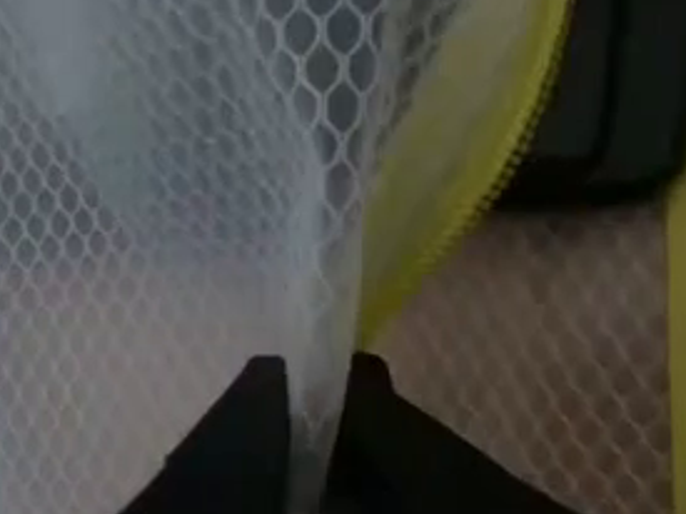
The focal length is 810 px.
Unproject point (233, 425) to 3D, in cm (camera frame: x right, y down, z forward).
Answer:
(-1.1, 1.7, 8.1)

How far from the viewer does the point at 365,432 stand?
80 millimetres

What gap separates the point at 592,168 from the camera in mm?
124

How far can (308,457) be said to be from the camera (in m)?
0.093

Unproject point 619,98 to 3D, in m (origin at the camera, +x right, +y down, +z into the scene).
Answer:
(0.039, -0.023, 0.124)

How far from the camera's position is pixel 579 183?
0.126m

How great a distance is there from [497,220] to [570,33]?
0.097 feet

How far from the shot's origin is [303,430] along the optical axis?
9.2 cm

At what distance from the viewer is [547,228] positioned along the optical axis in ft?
0.429

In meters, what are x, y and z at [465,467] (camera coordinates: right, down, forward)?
(0.010, 0.019, 0.074)

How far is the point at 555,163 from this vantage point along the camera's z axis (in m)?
0.126

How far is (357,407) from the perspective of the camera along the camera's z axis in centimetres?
8.7

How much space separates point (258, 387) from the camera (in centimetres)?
9.2

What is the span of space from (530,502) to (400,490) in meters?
0.010
